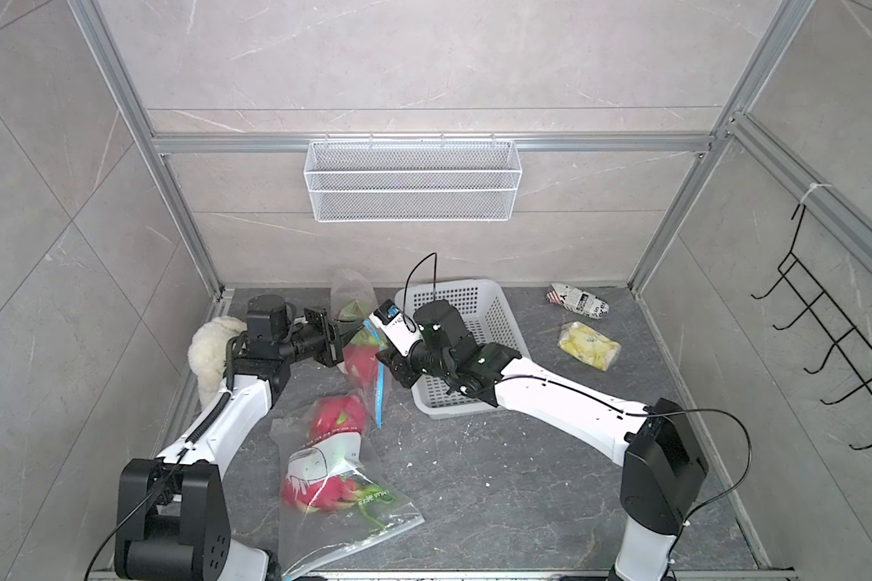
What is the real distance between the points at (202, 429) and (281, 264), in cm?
77.3
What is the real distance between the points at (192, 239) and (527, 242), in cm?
86.1
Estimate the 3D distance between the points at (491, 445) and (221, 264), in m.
0.857
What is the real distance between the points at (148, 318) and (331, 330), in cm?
47.3
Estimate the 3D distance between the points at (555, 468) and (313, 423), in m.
0.501
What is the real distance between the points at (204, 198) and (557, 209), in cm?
85.5
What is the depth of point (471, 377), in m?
0.615
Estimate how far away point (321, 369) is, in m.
1.056
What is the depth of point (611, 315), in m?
1.154
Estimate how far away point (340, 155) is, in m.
0.938
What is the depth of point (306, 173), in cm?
86.5
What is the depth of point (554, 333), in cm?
112.6
